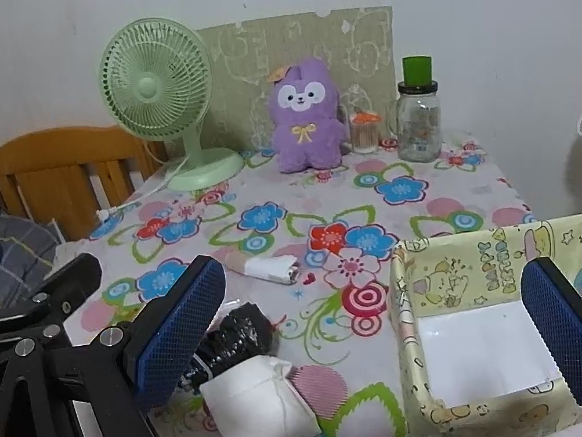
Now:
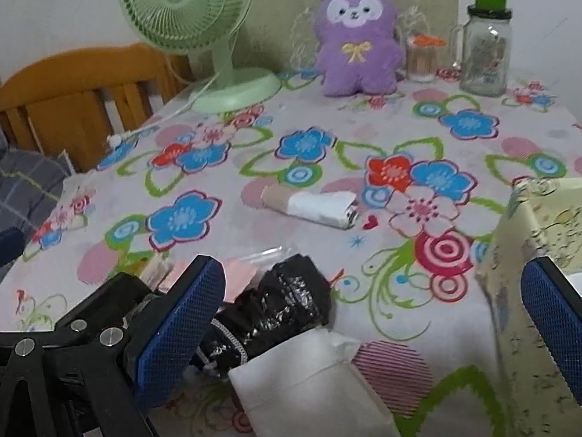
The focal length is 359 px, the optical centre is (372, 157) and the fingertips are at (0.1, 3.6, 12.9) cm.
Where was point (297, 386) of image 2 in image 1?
[246, 392]
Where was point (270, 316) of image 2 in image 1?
[228, 347]
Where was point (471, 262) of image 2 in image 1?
[386, 306]
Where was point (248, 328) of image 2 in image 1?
[213, 356]
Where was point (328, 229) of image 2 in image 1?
[275, 285]
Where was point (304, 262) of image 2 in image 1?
[252, 308]
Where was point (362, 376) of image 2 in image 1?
[293, 387]
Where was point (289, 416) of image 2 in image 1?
[240, 413]
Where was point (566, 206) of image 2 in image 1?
[440, 258]
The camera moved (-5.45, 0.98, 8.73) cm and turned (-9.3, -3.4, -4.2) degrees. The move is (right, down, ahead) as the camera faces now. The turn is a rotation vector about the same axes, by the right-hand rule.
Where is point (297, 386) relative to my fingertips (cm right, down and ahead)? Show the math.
Same point in image 1: (246, 392)
Lens distortion: too large to triangulate
Estimated depth ≈ 16.9 cm
Right of the camera ≈ -4.2 cm
Down from the camera ≈ 12.8 cm
From the fingertips = (right, down, depth) - fingertips = (-4.2, 12.8, 16.9) - (0.1, 3.6, 12.9) = (-4.3, 9.2, 4.0) cm
Between the fingers? no
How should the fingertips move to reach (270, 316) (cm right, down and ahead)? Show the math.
Same point in image 1: (228, 347)
Lens distortion: too large to triangulate
Estimated depth ≈ 20.9 cm
Right of the camera ≈ -6.6 cm
Down from the camera ≈ 10.3 cm
From the fingertips = (right, down, depth) - fingertips = (-6.6, 10.3, 20.9) - (0.1, 3.6, 12.9) = (-6.7, 6.7, 8.0) cm
Between the fingers? no
